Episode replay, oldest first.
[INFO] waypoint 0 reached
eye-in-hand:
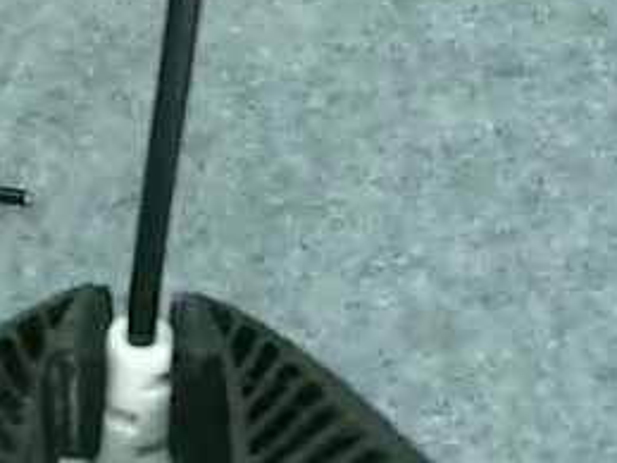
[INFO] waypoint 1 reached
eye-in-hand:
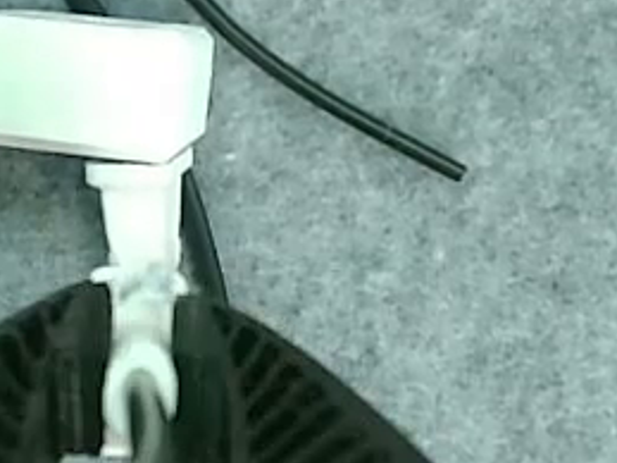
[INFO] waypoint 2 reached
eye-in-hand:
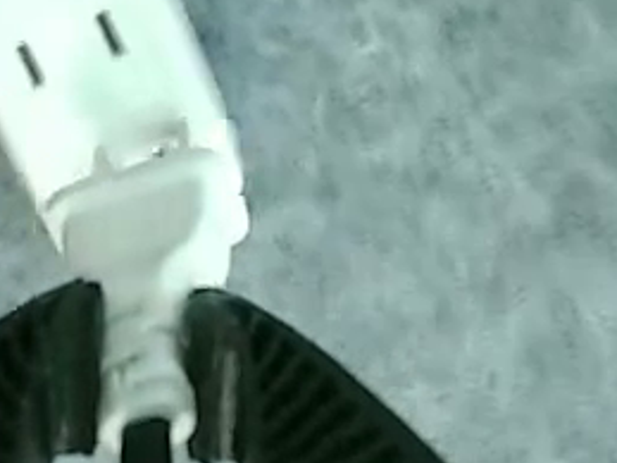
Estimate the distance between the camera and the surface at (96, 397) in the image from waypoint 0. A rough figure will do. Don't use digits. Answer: twelve centimetres
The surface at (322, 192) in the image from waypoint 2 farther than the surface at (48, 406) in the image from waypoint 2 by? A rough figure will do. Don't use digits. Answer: six centimetres
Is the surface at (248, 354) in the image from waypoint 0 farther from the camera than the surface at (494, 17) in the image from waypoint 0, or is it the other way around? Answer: the surface at (494, 17) in the image from waypoint 0
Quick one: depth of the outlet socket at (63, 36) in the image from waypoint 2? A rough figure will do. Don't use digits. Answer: fourteen centimetres
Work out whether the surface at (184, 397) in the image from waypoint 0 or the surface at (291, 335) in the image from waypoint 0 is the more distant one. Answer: the surface at (291, 335) in the image from waypoint 0
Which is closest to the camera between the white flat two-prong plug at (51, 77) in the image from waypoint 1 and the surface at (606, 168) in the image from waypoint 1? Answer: the white flat two-prong plug at (51, 77) in the image from waypoint 1
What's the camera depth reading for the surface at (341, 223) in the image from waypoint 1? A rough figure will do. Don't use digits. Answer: twenty centimetres
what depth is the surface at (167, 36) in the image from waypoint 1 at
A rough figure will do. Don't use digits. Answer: sixteen centimetres
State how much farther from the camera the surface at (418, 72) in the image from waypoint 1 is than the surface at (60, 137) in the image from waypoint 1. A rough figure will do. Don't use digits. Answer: three centimetres
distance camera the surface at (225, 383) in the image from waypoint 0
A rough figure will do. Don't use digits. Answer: eleven centimetres
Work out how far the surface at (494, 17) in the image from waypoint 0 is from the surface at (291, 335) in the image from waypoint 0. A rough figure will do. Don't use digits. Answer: eight centimetres
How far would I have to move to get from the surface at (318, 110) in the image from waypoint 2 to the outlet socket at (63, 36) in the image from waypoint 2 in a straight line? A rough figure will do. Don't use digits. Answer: four centimetres
